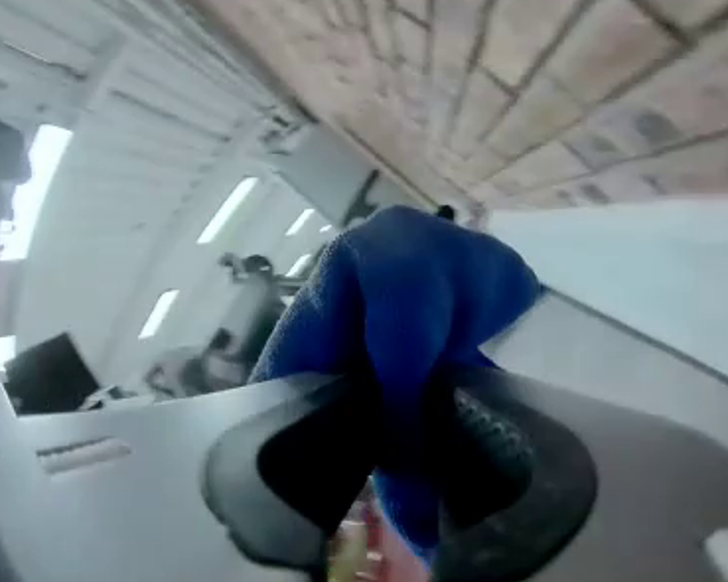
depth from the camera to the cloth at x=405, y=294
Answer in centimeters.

9.8 centimeters.

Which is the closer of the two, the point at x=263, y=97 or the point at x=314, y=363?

The point at x=314, y=363.

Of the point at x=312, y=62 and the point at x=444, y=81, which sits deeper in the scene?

The point at x=312, y=62.

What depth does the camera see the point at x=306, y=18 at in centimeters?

44.3 centimeters.

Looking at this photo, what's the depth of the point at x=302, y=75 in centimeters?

114.4 centimeters.

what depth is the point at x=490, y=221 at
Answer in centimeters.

86.7 centimeters.

